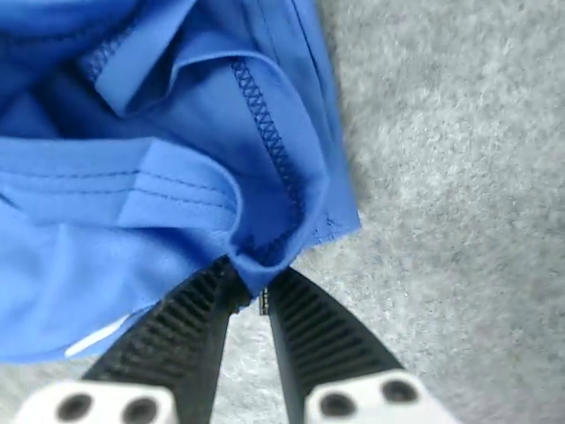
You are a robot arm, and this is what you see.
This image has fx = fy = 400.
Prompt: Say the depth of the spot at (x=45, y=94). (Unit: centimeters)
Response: about 13.4 cm

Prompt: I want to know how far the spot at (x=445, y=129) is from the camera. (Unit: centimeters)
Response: about 14.7 cm

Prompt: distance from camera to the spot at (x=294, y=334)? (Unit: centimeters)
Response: about 10.0 cm

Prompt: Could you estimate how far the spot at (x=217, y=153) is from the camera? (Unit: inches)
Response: about 5.6 in

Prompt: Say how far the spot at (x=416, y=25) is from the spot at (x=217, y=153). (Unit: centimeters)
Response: about 7.9 cm

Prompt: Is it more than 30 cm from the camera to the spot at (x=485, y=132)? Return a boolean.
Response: false

